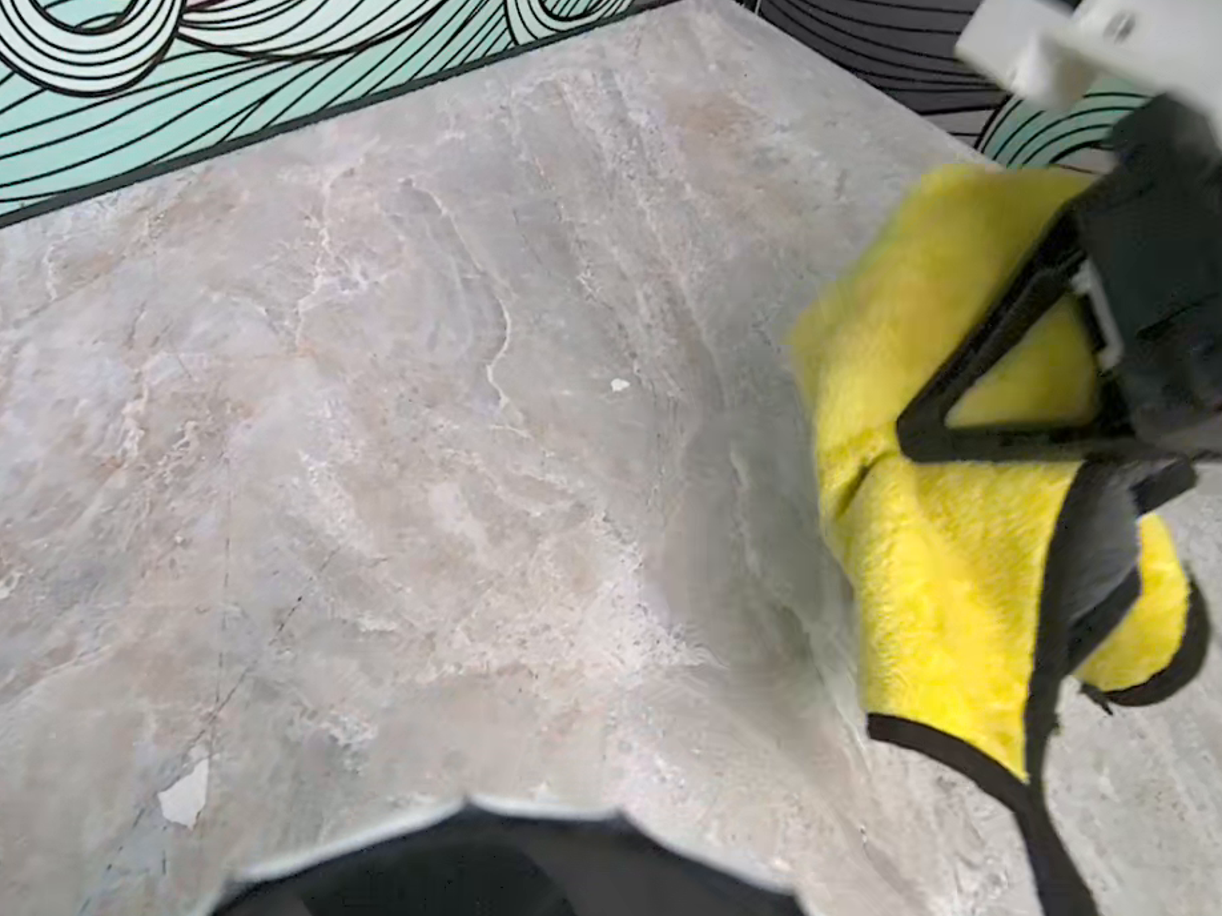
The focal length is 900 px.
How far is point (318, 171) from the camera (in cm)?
50.4
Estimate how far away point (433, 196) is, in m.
0.498
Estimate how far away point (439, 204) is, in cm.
49.4
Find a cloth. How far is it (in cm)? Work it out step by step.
Pixel: (1017, 578)
Edge pixels: (857, 604), (1167, 532)
Apparent size = √((1167 - 857)² + (604 - 532)²) = 318 px
True size ≈ 9.4 cm
Depth = focal length · true size / apparent size = 900 · 9.4 / 318 = 26.6 cm
